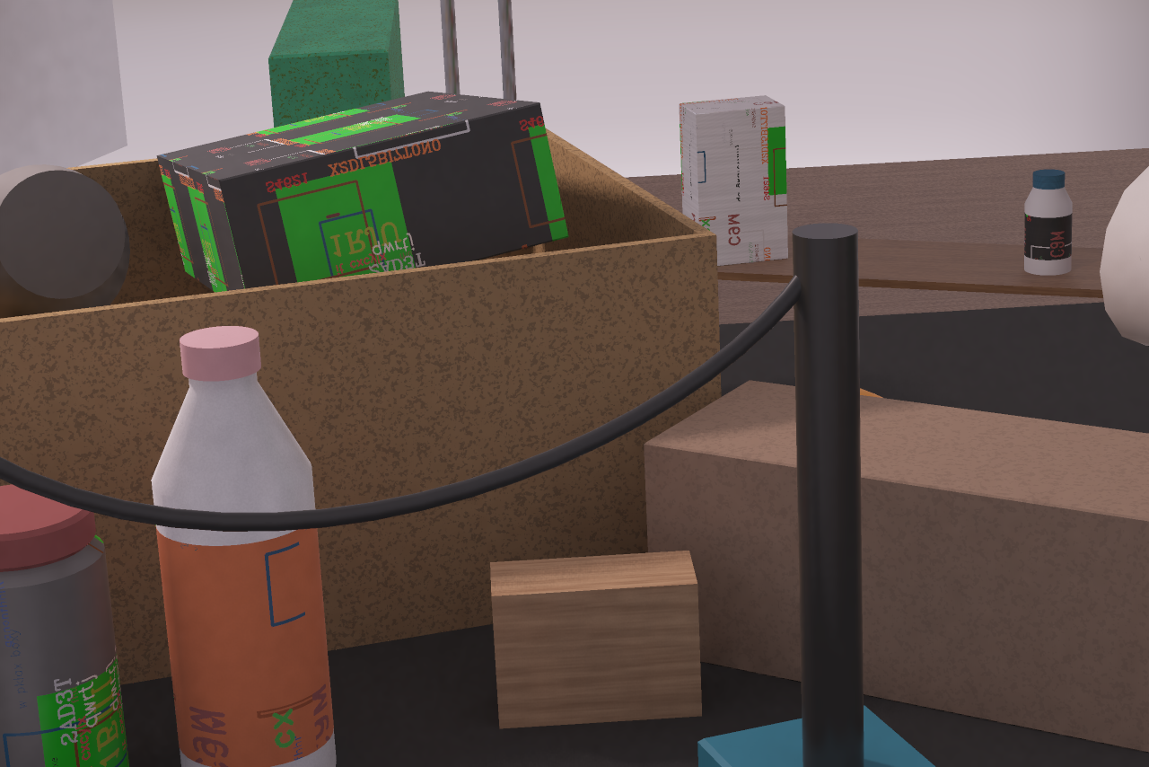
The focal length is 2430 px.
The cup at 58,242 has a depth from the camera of 1.150 m.
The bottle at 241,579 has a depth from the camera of 0.924 m.
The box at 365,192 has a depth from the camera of 1.093 m.
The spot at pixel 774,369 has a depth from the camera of 1.463 m.
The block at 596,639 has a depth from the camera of 0.996 m.
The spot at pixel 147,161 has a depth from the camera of 1.303 m.
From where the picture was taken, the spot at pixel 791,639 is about 1.031 m away.
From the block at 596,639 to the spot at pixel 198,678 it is 0.165 m.
